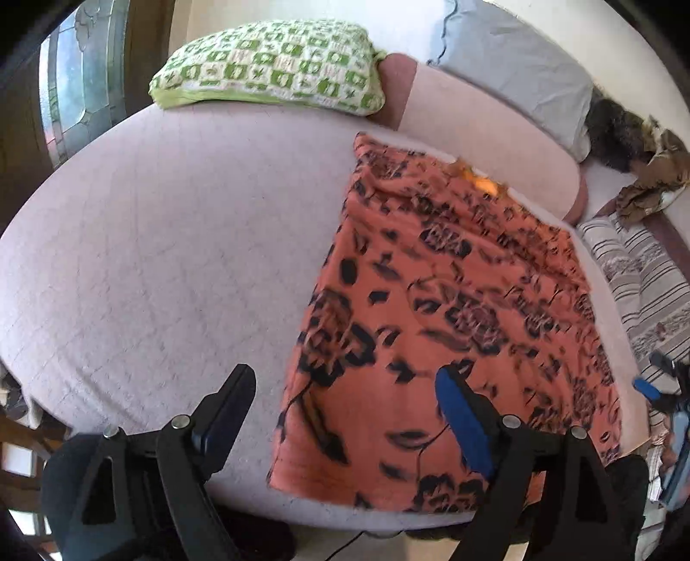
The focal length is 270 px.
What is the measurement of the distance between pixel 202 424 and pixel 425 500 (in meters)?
0.14

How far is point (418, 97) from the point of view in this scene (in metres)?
0.42

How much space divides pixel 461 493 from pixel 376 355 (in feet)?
0.39

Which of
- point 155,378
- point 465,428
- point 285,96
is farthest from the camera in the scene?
point 285,96

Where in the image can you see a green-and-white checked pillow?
(268, 65)

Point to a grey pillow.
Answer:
(518, 65)

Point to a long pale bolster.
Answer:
(487, 130)

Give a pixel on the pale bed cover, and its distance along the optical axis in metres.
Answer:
(173, 242), 0.187 metres

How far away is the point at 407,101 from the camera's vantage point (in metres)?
0.43

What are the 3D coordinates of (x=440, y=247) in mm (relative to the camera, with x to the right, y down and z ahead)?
(101, -51, 264)

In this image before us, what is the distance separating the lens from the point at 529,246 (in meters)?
0.34

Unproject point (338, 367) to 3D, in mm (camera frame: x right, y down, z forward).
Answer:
(-4, 45, 162)

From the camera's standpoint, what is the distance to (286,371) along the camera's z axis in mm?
160

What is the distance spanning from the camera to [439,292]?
228mm

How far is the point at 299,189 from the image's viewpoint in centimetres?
27.1

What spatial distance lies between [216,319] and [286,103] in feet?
1.49

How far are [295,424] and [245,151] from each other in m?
0.31

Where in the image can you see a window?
[73,86]

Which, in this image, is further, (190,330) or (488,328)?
(488,328)

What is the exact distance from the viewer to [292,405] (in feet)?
0.44

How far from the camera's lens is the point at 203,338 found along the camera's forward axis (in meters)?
0.15

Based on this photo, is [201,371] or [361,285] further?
[361,285]
